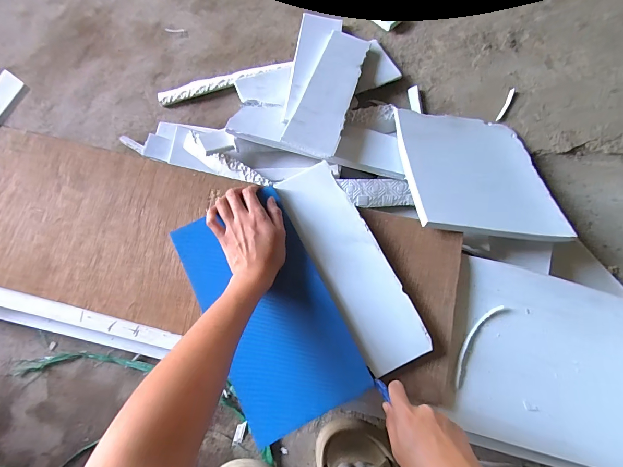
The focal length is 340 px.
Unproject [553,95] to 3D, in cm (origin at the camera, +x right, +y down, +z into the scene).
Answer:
(44.3, -25.3, 62.0)

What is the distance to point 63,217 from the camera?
0.481 meters

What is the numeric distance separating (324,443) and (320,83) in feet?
1.758

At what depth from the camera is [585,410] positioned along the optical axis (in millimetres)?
422

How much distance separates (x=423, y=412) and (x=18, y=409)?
0.562 metres

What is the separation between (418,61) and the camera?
64.7 centimetres

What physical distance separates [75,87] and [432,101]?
679 millimetres

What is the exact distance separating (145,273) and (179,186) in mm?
131

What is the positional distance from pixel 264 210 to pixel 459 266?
26.6 cm

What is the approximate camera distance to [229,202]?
1.419 ft

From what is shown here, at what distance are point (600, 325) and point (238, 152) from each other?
56.4 cm

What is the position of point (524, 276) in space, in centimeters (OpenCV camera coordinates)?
(29.3, 5.9, 46.7)

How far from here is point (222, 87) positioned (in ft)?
2.053

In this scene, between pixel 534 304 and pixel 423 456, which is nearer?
pixel 423 456

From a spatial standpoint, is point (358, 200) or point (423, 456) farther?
point (358, 200)

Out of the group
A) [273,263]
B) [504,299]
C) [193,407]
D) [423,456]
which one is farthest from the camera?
[504,299]

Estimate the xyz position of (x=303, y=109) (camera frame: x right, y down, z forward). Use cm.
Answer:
(-1.2, -19.3, 52.7)

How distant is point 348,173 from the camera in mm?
541

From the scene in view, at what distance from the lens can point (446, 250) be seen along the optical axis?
0.456 meters

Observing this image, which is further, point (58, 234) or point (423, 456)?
point (58, 234)

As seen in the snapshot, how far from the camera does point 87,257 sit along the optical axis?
1.524 ft

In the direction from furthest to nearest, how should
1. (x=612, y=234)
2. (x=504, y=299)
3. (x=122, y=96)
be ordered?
1. (x=122, y=96)
2. (x=612, y=234)
3. (x=504, y=299)

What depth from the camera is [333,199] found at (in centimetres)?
46.7
